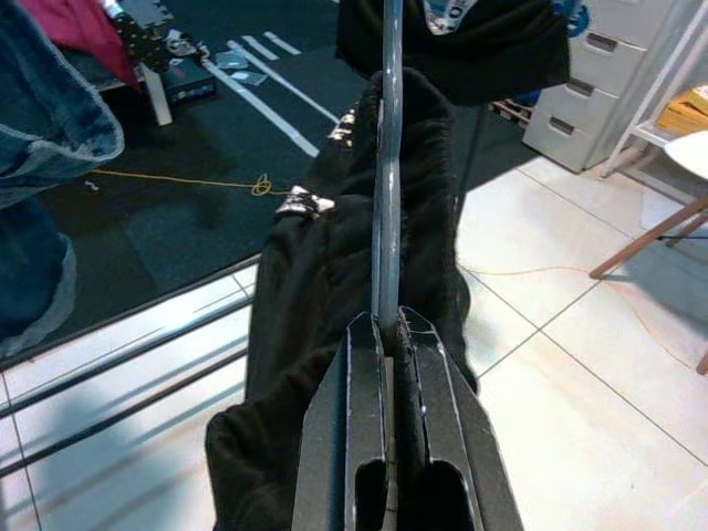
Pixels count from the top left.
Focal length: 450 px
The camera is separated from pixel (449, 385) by 8 centimeters.
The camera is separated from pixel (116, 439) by 86 centimeters.
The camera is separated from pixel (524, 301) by 121 centimeters.
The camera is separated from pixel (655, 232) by 113 centimeters.
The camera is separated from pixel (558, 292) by 125 centimeters.
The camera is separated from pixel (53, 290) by 47 centimeters.
